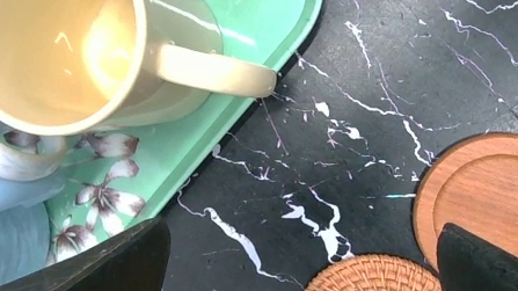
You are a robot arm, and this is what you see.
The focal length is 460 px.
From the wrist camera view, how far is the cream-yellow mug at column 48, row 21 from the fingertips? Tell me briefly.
The cream-yellow mug at column 48, row 21 is 16.0 cm away.
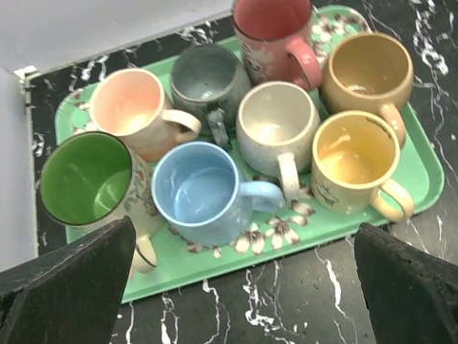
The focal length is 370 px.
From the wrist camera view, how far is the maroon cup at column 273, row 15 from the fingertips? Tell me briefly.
The maroon cup at column 273, row 15 is 34.8 cm away.
